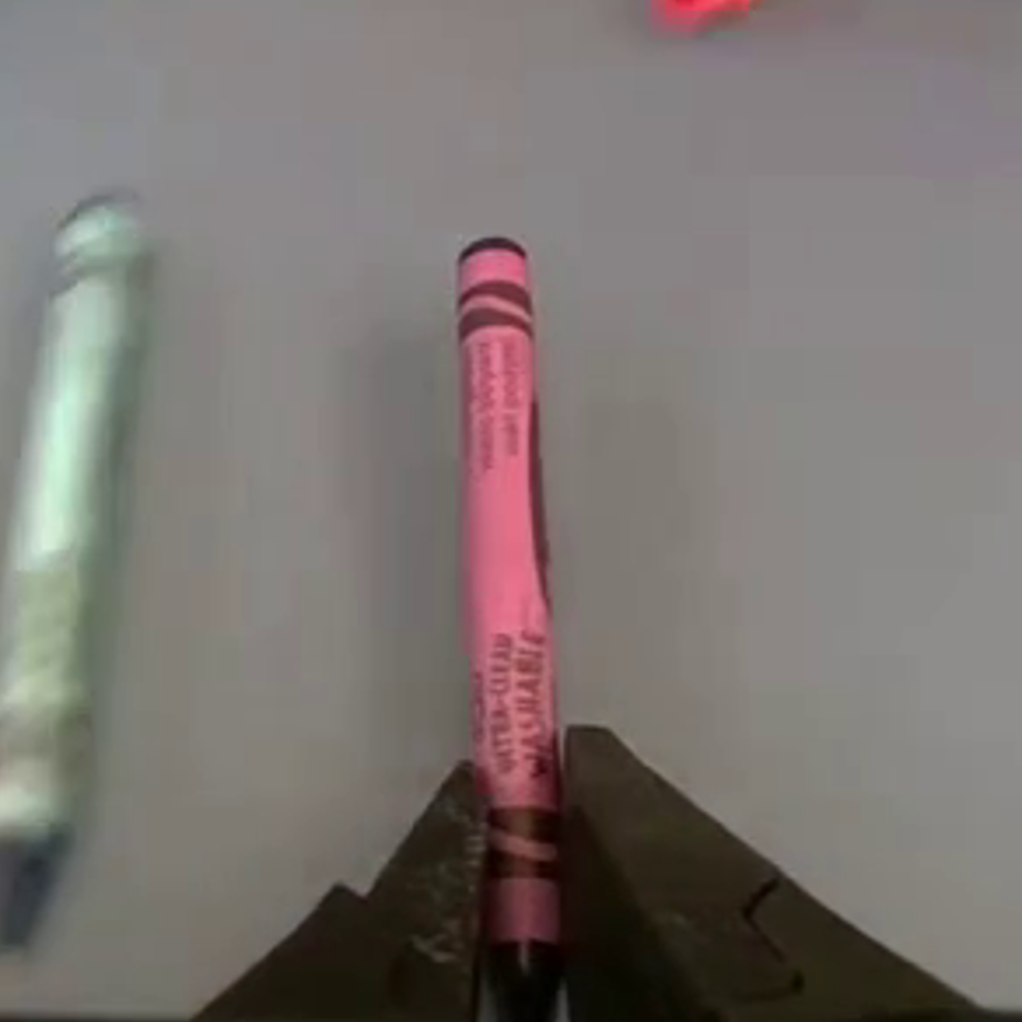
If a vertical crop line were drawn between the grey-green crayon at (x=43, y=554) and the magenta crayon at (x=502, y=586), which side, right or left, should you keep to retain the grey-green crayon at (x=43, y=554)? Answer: left
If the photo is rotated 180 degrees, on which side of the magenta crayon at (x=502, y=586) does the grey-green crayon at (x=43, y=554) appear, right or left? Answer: right
